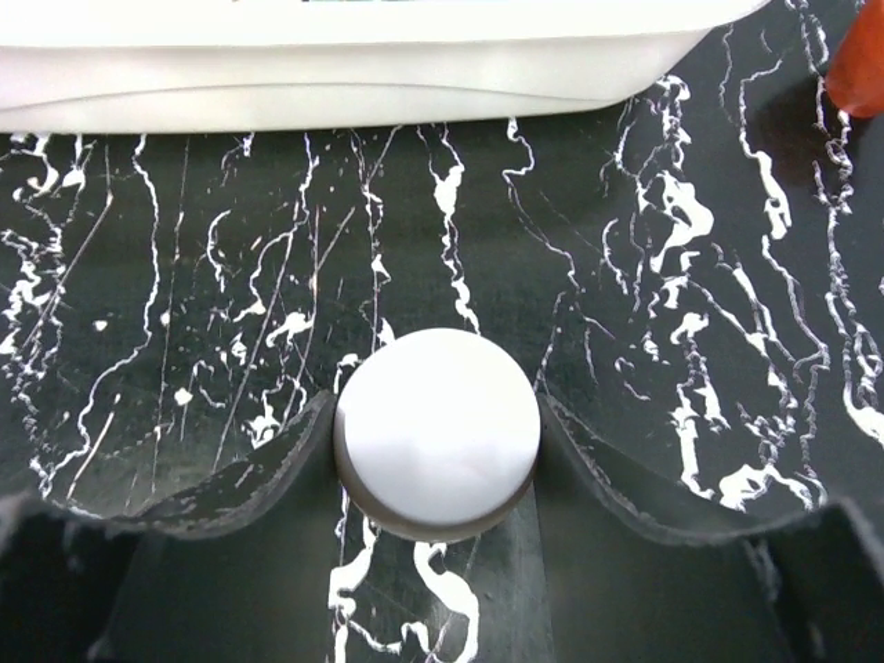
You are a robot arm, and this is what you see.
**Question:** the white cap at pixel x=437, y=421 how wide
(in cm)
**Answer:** Best guess: 4.7 cm.

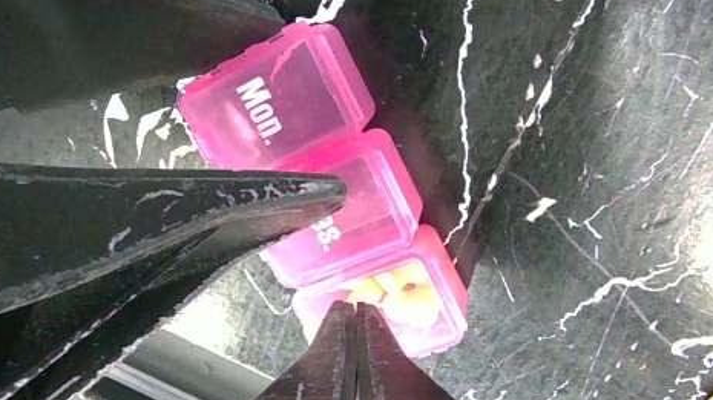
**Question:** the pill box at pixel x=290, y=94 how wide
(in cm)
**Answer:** Best guess: 2.5 cm.

